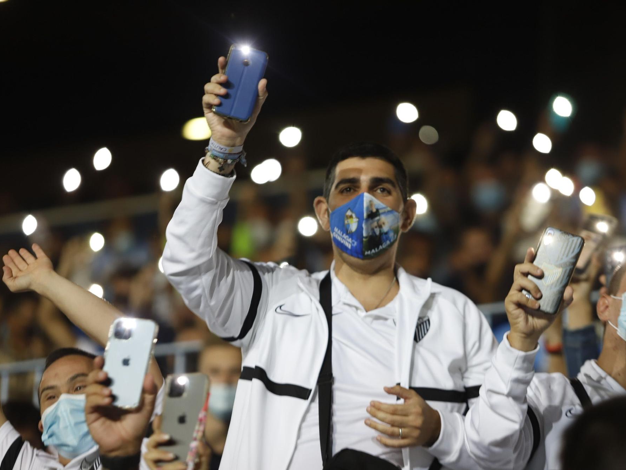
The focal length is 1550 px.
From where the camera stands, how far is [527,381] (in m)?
4.45

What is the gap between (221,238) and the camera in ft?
33.8

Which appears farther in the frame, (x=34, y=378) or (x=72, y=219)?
(x=72, y=219)

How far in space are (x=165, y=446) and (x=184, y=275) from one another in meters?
0.94

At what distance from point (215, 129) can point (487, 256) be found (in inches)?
171

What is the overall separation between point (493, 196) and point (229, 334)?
187 inches

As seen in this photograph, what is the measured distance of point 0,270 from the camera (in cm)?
1172

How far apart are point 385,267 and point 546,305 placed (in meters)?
1.13

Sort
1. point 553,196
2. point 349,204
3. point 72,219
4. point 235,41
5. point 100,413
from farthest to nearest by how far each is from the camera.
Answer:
point 72,219
point 235,41
point 553,196
point 349,204
point 100,413

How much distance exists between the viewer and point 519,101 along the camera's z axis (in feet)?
41.7

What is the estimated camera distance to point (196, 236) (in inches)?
181

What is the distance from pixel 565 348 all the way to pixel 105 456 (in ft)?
9.55

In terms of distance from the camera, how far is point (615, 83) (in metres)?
13.0

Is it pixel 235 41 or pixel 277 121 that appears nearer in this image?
pixel 235 41

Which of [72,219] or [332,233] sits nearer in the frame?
[332,233]

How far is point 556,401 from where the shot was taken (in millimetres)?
5217

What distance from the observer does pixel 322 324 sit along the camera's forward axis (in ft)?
16.4

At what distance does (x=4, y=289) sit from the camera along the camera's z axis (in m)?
11.2

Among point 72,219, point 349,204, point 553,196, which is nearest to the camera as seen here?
point 349,204

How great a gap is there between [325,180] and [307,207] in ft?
15.2

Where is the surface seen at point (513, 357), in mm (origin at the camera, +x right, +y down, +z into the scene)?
(571, 349, 4418)

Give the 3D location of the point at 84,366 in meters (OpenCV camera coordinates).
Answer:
(-0.79, 0.45, 5.37)

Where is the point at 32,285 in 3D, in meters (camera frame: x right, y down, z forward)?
(-0.97, 0.18, 5.38)
